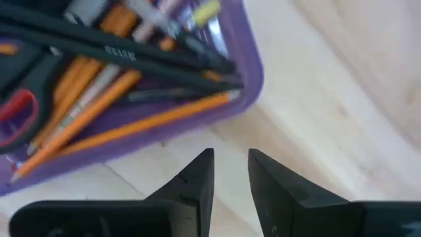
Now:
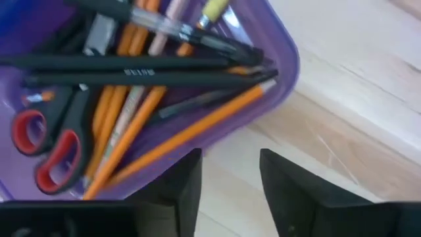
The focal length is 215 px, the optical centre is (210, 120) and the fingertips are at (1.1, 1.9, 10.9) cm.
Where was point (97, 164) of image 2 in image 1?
[49, 133]
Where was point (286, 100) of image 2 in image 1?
[246, 111]
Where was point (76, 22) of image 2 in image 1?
out of view
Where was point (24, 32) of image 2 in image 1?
out of view
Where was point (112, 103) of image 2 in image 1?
[80, 76]
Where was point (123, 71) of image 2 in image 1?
[103, 47]
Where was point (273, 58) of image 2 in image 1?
[242, 73]
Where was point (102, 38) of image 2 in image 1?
[88, 7]
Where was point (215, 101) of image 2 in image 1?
[184, 98]
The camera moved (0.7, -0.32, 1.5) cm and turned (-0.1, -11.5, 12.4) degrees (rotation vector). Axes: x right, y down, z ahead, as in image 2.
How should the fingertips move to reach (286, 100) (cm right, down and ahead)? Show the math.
Same point in image 1: (246, 111)
Lens distortion: small
With the camera's turn undone = (246, 111) rotated by (0.1, 11.5, -12.4) degrees = (289, 97)
Shift in x = 289 - 286 = 3 px, too small to triangulate
Estimated depth ~ 15.6 cm
Right of the camera = (x - centre x) * depth / focal length = (286 - 210) * 15.6 / 215 = 5.5 cm
Down from the camera = (y - centre y) * depth / focal length = (100 - 120) * 15.6 / 215 = -1.5 cm
Offset = (right, down, depth) - fingertips = (5.5, -1.5, 15.6) - (1.1, 1.9, 10.9) = (4.4, -3.4, 4.7) cm
Between the fingers? no
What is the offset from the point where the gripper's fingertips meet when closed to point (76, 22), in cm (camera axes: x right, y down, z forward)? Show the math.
Same point in image 1: out of view, so can't triangulate
Estimated depth ~ 13.8 cm
Right of the camera = (x - centre x) * depth / focal length = (76 - 210) * 13.8 / 215 = -8.6 cm
Down from the camera = (y - centre y) * depth / focal length = (22 - 120) * 13.8 / 215 = -6.3 cm
Offset = (right, down, depth) - fingertips = (-8.6, -6.3, 13.8) - (1.1, 1.9, 10.9) = (-9.7, -8.2, 2.9) cm
Between the fingers? no
